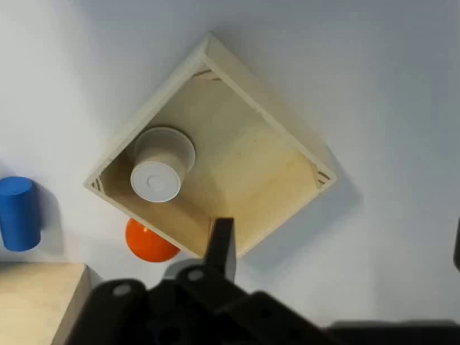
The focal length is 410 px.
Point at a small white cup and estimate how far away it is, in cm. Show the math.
Pixel: (163, 156)
Edges: (158, 202), (167, 127)
Span in the image = √((167 − 158)² + (202 − 127)²) = 76 px
Real span ≈ 5.9 cm
Distance = focal length × real span ÷ span in the image = 410 × 5.9 ÷ 76 = 31.8 cm
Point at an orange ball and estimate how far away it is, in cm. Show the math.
Pixel: (151, 242)
Edges: (125, 231), (169, 259)
Span in the image = √((169 − 125)² + (259 − 231)²) = 52 px
Real span ≈ 4.5 cm
Distance = focal length × real span ÷ span in the image = 410 × 4.5 ÷ 52 = 35.5 cm
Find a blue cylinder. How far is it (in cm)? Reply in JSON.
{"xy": [17, 215], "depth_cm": 34.6}
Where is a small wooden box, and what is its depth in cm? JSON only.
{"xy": [256, 162], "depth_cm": 35.8}
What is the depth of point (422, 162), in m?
0.375
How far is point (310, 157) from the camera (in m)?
0.295
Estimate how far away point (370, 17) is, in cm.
30.3
